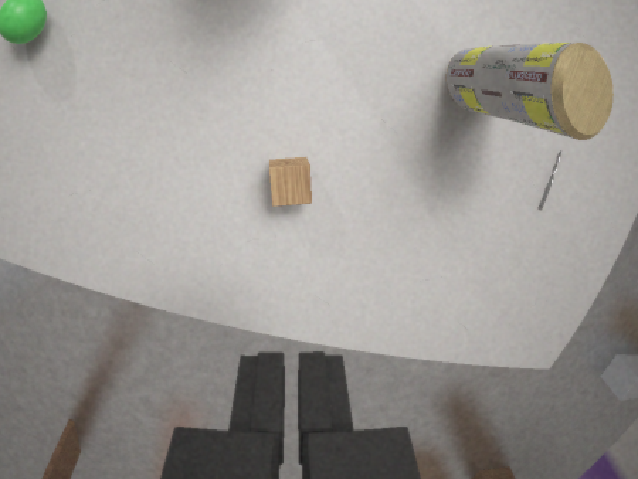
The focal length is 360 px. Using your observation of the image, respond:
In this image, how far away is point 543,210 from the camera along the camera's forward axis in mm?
327

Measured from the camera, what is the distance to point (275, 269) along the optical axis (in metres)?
0.32

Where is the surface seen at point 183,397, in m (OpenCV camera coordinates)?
(-0.613, 0.746, 1.502)

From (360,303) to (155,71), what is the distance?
0.27m

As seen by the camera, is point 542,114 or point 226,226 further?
point 226,226

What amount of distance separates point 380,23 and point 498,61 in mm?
97

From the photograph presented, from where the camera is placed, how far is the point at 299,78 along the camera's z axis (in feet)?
0.83

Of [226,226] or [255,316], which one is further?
[255,316]

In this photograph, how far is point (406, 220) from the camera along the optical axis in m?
0.31

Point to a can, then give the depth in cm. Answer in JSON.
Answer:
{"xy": [536, 85], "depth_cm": 15.8}

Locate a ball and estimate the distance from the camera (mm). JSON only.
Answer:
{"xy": [21, 19], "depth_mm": 164}

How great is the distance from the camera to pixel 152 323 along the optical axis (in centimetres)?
130.8

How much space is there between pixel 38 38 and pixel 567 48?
369 mm

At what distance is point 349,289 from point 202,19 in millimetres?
262

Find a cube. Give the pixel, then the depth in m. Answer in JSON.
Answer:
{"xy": [289, 182], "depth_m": 0.255}

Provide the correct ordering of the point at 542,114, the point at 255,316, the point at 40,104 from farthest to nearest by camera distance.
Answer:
the point at 255,316
the point at 40,104
the point at 542,114

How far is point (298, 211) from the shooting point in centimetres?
29.6

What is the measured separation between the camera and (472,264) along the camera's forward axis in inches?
13.43

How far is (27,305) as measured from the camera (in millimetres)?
1211

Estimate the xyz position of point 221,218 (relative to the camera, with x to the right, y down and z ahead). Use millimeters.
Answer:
(-80, -17, 291)
